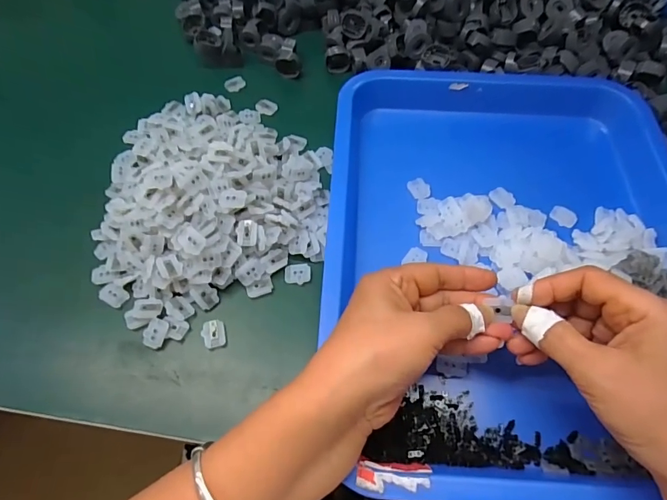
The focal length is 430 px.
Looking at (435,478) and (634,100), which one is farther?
(634,100)

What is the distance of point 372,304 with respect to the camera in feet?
0.827

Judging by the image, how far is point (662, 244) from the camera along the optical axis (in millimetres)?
364

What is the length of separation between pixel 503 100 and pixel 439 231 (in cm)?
18.7

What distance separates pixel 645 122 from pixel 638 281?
0.569ft

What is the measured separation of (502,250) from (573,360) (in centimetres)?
13.0

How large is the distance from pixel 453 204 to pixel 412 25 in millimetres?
223

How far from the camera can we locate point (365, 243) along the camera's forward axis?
0.377 m

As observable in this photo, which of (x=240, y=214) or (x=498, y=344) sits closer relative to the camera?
(x=498, y=344)

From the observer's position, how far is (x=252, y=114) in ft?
1.501

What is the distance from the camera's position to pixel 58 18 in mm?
598

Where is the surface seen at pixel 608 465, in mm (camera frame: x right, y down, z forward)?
(179, 141, 281)

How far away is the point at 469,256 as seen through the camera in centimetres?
35.4

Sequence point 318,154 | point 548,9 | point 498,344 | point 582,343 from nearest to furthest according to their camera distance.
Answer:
point 582,343 < point 498,344 < point 318,154 < point 548,9

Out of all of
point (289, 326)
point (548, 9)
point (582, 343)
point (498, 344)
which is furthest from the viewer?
point (548, 9)

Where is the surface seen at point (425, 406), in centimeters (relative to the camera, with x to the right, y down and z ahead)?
(6.5, 11.1, 30.3)

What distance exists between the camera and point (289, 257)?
36.6 cm

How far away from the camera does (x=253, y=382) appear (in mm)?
317

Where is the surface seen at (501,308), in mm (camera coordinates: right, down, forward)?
(109, 38, 278)

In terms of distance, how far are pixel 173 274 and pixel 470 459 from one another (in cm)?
25.1

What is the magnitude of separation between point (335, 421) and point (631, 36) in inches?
19.98

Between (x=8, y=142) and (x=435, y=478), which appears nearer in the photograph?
(x=435, y=478)

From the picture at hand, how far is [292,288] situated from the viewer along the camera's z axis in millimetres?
355
